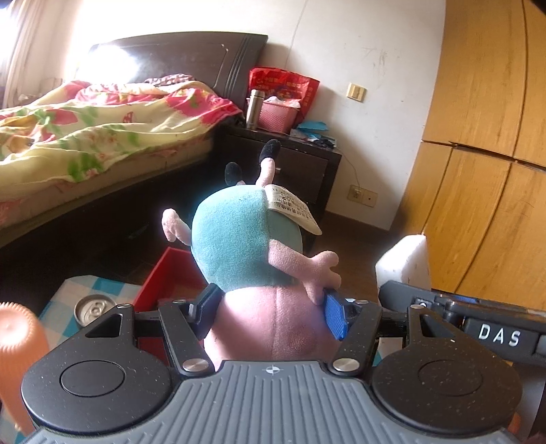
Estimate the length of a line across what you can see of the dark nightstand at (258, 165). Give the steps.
Physical size: about 50.9 cm
Endpoints: (214, 152), (331, 188)
Apparent size = sqrt((331 - 214)^2 + (188 - 152)^2) = 122 px
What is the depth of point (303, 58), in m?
1.128
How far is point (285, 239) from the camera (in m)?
0.126
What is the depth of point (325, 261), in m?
0.124
